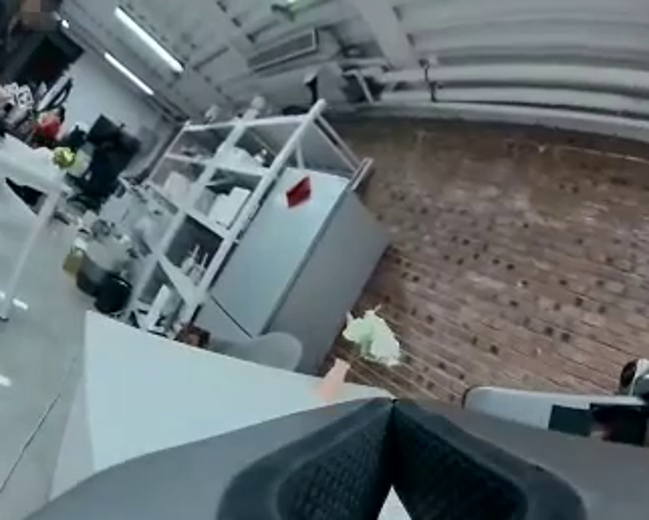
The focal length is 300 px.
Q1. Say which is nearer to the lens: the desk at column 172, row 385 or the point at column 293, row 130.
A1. The desk at column 172, row 385.

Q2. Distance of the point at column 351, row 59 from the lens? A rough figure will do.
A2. 230 centimetres.

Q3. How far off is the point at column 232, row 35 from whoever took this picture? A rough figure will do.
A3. 295 centimetres.

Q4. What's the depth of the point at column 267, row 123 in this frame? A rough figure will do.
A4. 214 centimetres.

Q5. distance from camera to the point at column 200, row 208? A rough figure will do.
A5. 243 centimetres.

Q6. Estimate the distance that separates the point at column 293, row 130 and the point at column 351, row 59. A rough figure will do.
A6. 97 centimetres.

